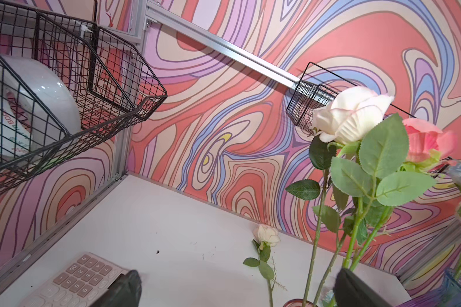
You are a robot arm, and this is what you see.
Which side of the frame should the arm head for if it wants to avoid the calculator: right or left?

right

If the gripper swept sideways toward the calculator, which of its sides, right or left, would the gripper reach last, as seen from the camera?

left

